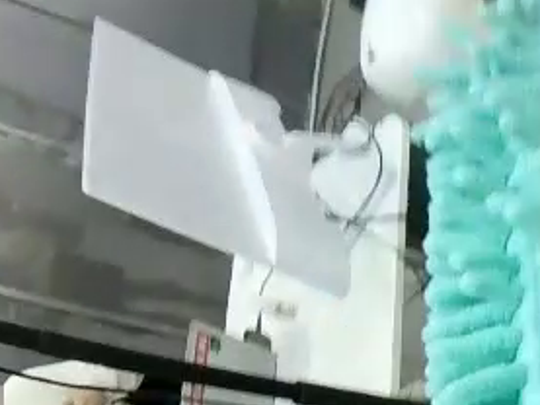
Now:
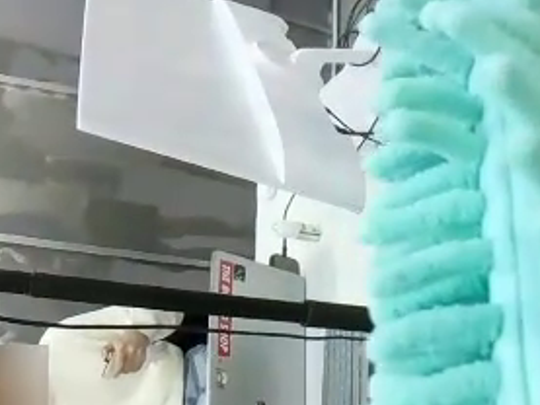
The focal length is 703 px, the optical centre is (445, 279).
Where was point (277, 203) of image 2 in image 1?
[254, 278]
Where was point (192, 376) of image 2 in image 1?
out of view
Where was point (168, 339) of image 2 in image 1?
[127, 400]
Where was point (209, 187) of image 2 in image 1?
[174, 253]
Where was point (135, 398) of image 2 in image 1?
out of view
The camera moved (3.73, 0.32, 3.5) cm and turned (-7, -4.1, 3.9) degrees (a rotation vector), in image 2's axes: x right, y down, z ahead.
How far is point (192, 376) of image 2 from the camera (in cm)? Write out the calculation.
Match in image 1: out of view, so can't triangulate
Depth by eye ≈ 168.2 cm
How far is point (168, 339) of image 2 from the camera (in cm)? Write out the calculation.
Match in image 1: (127, 400)
Lens distortion: too large to triangulate
Depth by eye ≈ 174.5 cm
